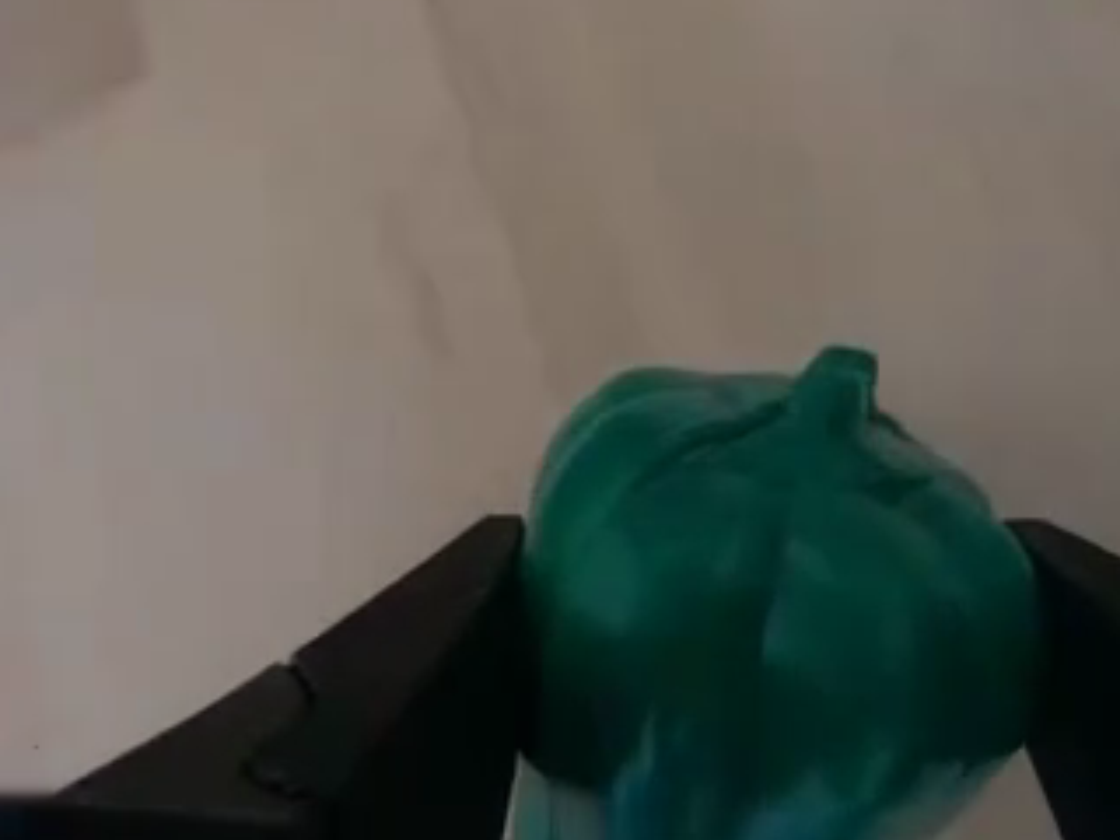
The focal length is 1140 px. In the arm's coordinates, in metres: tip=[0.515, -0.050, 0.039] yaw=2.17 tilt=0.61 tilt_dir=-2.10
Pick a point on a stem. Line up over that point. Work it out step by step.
Stem: pixel (838, 386)
Going straight down, the gripper lands at: (767, 578)
Offset right in the picture ≈ 0.010 m
Offset up in the picture ≈ 0.016 m
Picture right, in the arm's axes = (cos(yaw), sin(yaw)) = (cos(2.17), sin(2.17)) = (-0.564, 0.826)
Picture up, in the arm's axes = (-sin(yaw), cos(yaw)) = (-0.826, -0.564)
Move = offset right · picture right + offset up · picture up = 0.010 · (-0.564, 0.826) + 0.016 · (-0.826, -0.564) = (-0.019, -0.001) m
Target = tip + move = (0.515, -0.050) + (-0.019, -0.001) = (0.496, -0.051) m
Length of the move = √((-0.019)² + (-0.001)²) = 0.019 m
Already lined up (within 0.02 m)? 0.019 < 0.02, so yes
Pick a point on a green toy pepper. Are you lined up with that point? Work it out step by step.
Green toy pepper: pixel (782, 670)
Going straight down, the gripper lands at: (767, 578)
Offset right in the picture ≈ 0.006 m
Offset up in the picture ≈ -0.008 m
Picture right, in the arm's axes = (cos(yaw), sin(yaw)) = (cos(2.17), sin(2.17)) = (-0.564, 0.826)
Picture up, in the arm's axes = (-sin(yaw), cos(yaw)) = (-0.826, -0.564)
Move = offset right · picture right + offset up · picture up = 0.006 · (-0.564, 0.826) + (-0.008) · (-0.826, -0.564) = (0.003, 0.009) m
Target = tip + move = (0.515, -0.050) + (0.003, 0.009) = (0.518, -0.041) m
Length of the move = √(0.003² + 0.009²) = 0.009 m
Lined up (within 0.02 m)? 0.009 < 0.02, so yes
